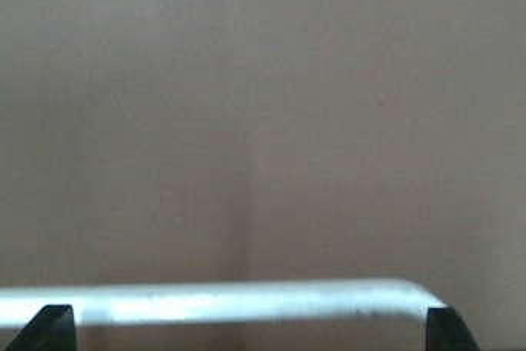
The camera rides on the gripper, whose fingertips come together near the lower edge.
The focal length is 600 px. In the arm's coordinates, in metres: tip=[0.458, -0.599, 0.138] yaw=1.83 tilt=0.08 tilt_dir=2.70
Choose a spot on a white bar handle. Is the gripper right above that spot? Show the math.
White bar handle: at (160, 305)
Spot straight below the gripper: (254, 225)
Error right in the picture ≈ -0.026 m
Error up in the picture ≈ 0.006 m, ignoring height (the point only appears below the landing spot because of the viewpoint)
Picture right, in the arm's axes = (cos(yaw), sin(yaw)) = (cos(1.83), sin(1.83)) = (-0.256, 0.967)
Picture up, in the arm's axes = (-sin(yaw), cos(yaw)) = (-0.967, -0.256)
Move = error right × picture right + error up × picture up = -0.026 × (-0.256, 0.967) + 0.006 × (-0.967, -0.256) = (0.001, -0.027) m
Goal = tip + move = (0.458, -0.599) + (0.001, -0.027) = (0.459, -0.626) m
Length of the move = √(0.001² + (-0.027)²) = 0.027 m
Lined up (within 0.02 m)? 0.027 ≥ 0.02, so no
